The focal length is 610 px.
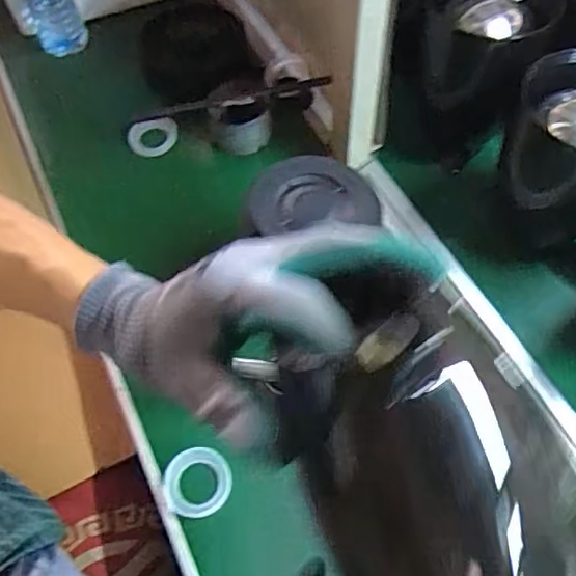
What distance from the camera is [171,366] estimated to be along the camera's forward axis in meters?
0.305

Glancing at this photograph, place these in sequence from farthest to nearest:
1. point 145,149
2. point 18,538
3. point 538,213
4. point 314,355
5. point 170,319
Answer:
point 145,149 > point 538,213 > point 18,538 > point 170,319 > point 314,355

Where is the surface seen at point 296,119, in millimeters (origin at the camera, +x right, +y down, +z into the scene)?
(11, -221, 801)

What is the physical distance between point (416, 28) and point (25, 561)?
2.012 feet

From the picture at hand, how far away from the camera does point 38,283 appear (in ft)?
1.168

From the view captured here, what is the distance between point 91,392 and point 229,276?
0.482 meters

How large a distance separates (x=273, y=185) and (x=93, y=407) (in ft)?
1.152

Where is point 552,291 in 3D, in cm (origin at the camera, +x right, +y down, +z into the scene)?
(27.3, 0.3, 63.6)

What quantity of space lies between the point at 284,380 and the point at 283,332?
0.020m

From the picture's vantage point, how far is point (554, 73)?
57.6cm

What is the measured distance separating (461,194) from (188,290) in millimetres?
536

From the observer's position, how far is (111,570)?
58.4cm

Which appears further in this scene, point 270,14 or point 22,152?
point 270,14

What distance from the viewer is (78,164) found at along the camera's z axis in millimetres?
852

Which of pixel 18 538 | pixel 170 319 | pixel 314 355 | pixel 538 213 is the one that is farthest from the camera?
pixel 538 213

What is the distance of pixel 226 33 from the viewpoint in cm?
79.1

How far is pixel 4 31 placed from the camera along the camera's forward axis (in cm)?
85.3

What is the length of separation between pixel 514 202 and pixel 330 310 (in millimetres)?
465

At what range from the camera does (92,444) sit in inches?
27.76

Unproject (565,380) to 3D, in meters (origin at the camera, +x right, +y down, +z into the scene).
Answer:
(0.279, 0.093, 0.622)

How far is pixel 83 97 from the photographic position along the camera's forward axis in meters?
0.846

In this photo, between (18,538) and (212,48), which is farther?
(212,48)

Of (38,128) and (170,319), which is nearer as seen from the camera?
(170,319)
